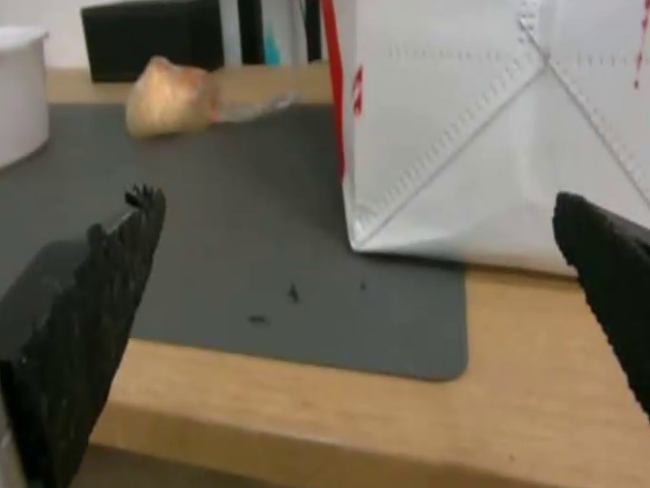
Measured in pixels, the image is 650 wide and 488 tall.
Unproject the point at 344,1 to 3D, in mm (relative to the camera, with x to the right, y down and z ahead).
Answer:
(12, -111, 283)

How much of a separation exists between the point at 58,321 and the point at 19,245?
13.18 inches

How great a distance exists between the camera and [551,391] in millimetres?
223

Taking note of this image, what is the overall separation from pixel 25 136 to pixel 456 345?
464mm

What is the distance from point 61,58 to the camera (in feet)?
3.104

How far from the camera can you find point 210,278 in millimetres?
304

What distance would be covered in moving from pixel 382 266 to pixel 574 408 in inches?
4.88

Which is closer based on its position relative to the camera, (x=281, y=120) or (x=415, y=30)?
(x=415, y=30)

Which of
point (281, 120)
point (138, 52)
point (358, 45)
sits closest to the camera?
point (358, 45)

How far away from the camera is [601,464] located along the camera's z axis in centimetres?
19.5

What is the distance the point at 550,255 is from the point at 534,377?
2.54 inches

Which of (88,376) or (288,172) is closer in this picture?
(88,376)

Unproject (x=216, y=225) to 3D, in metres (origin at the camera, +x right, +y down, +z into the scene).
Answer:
(-0.083, -0.011, 0.361)

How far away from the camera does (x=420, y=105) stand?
0.270 meters

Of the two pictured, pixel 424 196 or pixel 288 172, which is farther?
pixel 288 172

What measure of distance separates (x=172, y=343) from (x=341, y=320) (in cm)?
9.3

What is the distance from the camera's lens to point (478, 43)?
25.0cm

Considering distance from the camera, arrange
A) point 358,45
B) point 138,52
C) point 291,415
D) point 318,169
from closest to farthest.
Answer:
point 291,415, point 358,45, point 318,169, point 138,52

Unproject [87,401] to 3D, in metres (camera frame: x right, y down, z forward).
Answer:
(-0.043, 0.021, 0.087)

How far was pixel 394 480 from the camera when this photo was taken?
0.691 feet

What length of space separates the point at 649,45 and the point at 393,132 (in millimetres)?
132

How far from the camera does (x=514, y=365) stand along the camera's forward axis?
9.30 inches

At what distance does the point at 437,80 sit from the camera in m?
0.263
